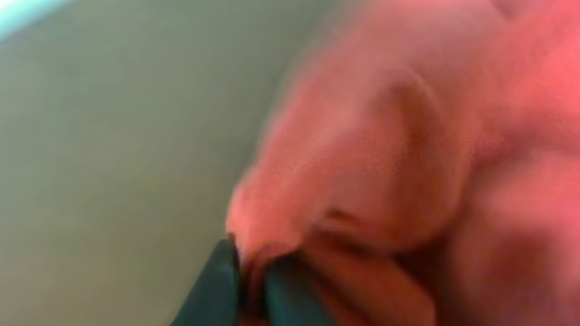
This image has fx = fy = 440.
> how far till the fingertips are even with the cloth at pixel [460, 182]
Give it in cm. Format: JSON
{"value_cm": 7}
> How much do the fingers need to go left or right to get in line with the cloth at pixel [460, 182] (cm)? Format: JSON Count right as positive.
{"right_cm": 8}
